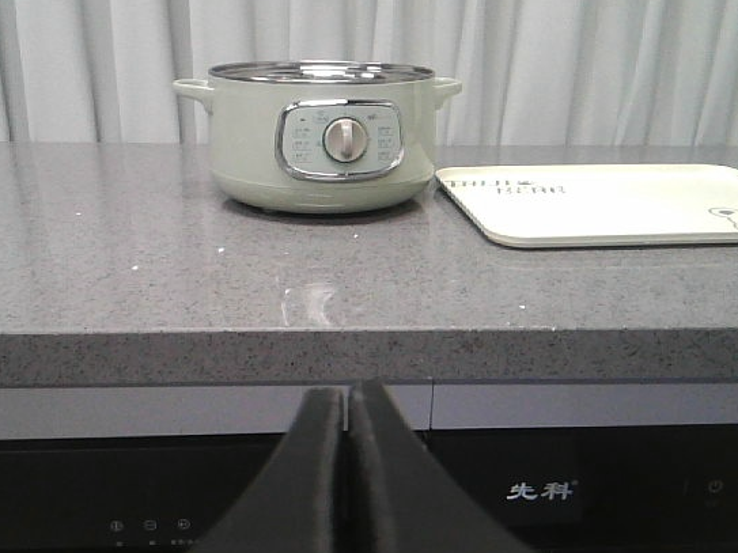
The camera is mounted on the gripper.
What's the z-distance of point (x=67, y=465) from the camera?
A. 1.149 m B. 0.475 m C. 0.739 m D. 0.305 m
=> B
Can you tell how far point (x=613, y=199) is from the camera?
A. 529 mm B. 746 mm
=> B
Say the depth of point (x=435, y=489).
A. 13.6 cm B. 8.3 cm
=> B
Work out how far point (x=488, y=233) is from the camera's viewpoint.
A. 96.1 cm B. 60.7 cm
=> B
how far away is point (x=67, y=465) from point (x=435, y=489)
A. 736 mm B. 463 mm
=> B
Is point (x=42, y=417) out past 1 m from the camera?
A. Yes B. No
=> B
